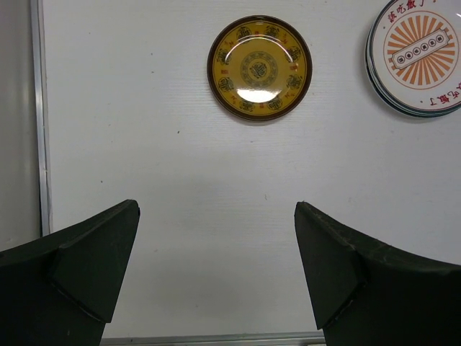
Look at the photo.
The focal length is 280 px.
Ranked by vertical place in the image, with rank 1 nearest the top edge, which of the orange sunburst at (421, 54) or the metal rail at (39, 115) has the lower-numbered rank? the orange sunburst
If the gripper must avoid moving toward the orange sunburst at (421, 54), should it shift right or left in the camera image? left
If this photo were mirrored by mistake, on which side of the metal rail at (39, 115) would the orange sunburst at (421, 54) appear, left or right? left
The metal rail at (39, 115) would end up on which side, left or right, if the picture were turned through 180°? right
